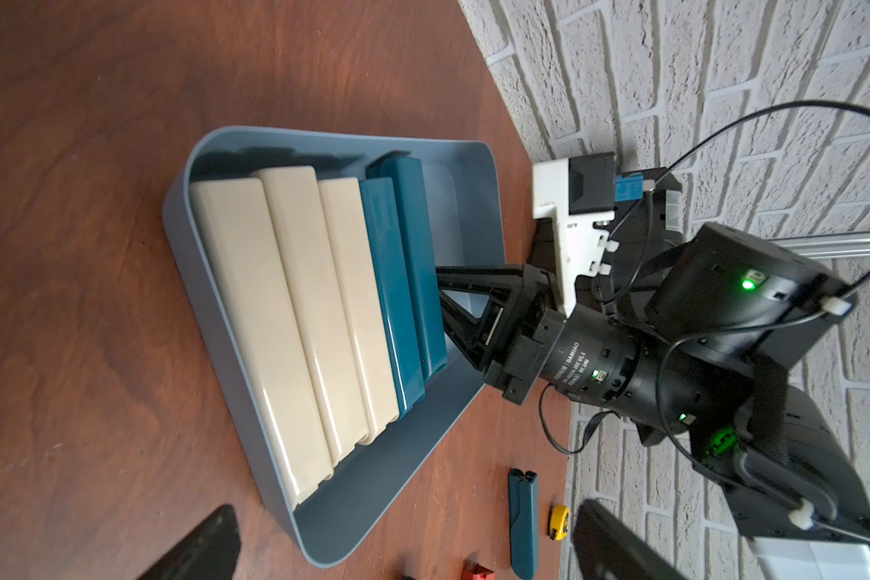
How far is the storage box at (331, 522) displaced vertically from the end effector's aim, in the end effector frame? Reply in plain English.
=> 0.089 m down.
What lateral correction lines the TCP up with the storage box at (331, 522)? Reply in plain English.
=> From here, 0.043 m left.
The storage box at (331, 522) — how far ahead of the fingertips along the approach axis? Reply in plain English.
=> 0.057 m forward.
